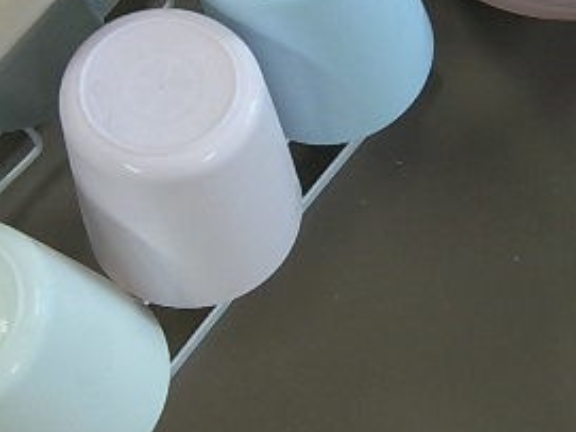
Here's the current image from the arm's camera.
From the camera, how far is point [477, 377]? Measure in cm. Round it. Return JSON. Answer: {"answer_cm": 41}
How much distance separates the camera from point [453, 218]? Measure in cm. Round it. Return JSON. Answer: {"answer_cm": 43}
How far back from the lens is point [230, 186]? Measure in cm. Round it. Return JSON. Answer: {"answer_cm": 29}
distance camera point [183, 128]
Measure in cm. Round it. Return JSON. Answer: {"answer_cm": 28}
